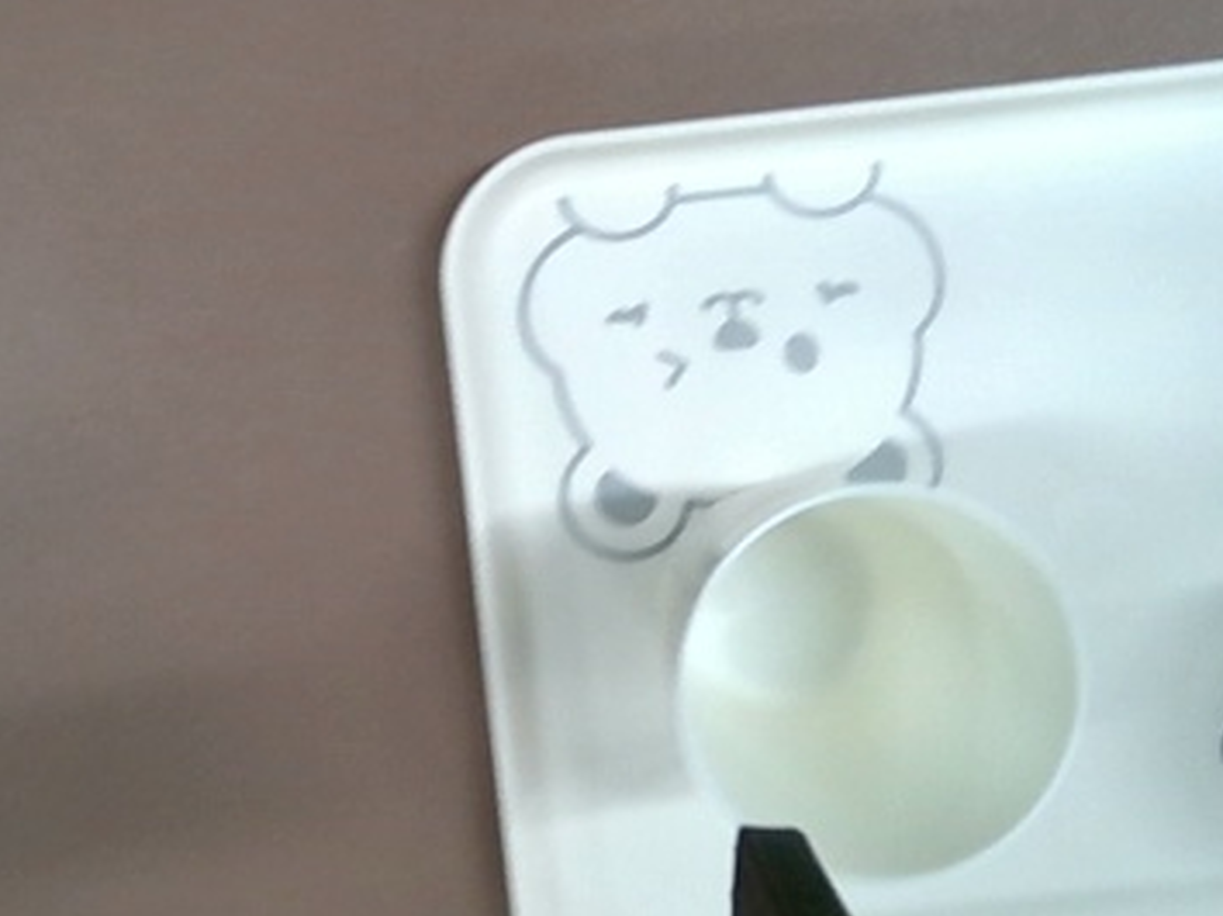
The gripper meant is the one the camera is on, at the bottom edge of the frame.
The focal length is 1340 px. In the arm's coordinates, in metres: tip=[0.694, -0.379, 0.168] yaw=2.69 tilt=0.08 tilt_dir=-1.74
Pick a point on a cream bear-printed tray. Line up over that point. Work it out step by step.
Cream bear-printed tray: pixel (1183, 316)
Where the gripper would land: (397, 630)
Gap right in the picture: about 0.194 m
Gap up in the picture: about 0.074 m
Picture right, in the arm's axes = (cos(yaw), sin(yaw)) = (cos(2.69), sin(2.69)) = (-0.900, 0.436)
Picture up, in the arm's axes = (-sin(yaw), cos(yaw)) = (-0.436, -0.900)
Move = gap right * picture right + gap up * picture up = 0.194 * (-0.900, 0.436) + 0.074 * (-0.436, -0.900) = (-0.207, 0.018) m
Target = tip + move = (0.694, -0.379) + (-0.207, 0.018) = (0.487, -0.361) m
Length of the move = sqrt((-0.207)^2 + 0.018^2) = 0.208 m
Already lined up (within 0.02 m)? 0.208 >= 0.02, so no
